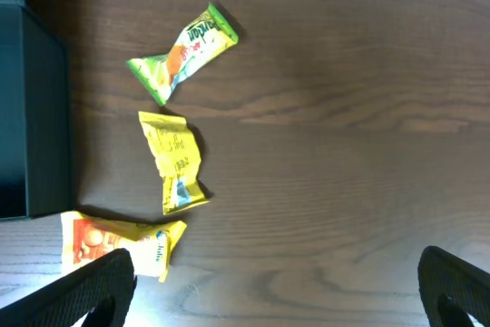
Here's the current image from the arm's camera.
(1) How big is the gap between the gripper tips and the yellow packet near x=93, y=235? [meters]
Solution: 0.262 m
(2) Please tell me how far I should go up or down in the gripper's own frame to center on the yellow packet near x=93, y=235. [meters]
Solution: 0.114 m down
